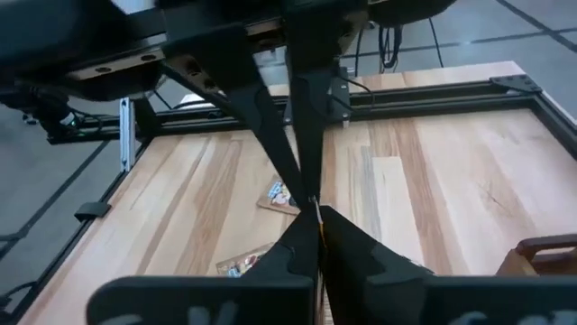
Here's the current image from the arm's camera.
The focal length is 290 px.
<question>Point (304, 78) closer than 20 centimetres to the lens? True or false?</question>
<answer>True.</answer>
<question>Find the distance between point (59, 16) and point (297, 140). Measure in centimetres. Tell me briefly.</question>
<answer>Just about 9.1 centimetres.</answer>
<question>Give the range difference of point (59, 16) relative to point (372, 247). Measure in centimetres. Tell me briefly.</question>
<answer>Point (59, 16) is 2.4 centimetres farther back.</answer>
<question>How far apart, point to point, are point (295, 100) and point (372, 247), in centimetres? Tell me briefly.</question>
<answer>6.5 centimetres or so.</answer>
